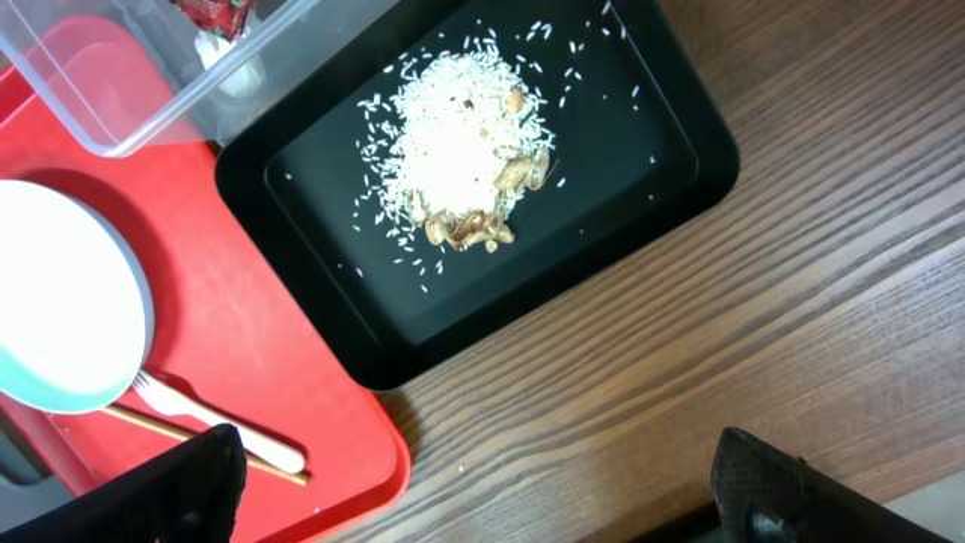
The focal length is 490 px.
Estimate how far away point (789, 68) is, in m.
0.278
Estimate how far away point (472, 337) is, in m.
0.327
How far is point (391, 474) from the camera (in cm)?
38.2
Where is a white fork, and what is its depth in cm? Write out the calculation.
Pixel: (169, 401)
Opposite edges: (135, 383), (302, 470)
Size in the image = √((302 − 135)² + (470 − 383)²) = 188 px
Physical size ≈ 15.2 cm
Distance = focal length × physical size / size in the image = 490 × 15.2 / 188 = 39.6 cm
